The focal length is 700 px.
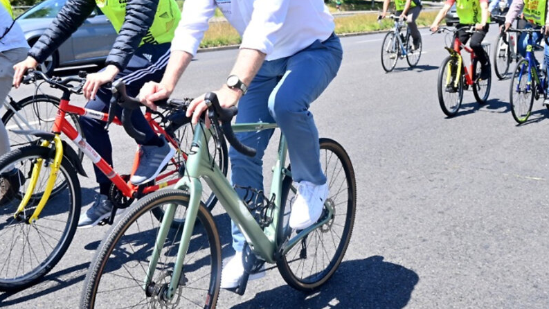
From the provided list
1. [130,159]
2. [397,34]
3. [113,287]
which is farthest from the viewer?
[397,34]

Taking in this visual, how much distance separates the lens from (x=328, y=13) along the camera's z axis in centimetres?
352

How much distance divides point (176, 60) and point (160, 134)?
1104 mm

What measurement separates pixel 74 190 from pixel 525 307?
97.0 inches

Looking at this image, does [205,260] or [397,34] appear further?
[397,34]

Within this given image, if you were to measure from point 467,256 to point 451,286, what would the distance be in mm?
474

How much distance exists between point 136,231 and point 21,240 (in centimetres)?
149

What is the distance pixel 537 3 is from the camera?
9304mm

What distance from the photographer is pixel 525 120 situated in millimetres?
8623

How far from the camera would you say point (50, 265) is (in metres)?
3.90

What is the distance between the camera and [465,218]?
5.04 m

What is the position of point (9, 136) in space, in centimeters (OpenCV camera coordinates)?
(-189, -12, 487)

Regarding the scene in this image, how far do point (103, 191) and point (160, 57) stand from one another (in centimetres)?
90

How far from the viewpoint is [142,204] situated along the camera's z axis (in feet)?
8.52

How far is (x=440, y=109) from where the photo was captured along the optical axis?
9.61 metres

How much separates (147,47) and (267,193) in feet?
3.95

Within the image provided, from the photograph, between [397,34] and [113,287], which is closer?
[113,287]

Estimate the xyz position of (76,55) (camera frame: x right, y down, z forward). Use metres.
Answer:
(-3.82, -1.91, 13.22)

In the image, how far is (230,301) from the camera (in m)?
3.69

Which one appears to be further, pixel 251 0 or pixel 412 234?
pixel 412 234

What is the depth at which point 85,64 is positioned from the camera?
13.4 meters

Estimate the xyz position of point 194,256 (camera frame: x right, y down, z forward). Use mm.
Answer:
(-347, 440, 3028)

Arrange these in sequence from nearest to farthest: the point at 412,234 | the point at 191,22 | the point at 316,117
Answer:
the point at 191,22
the point at 412,234
the point at 316,117
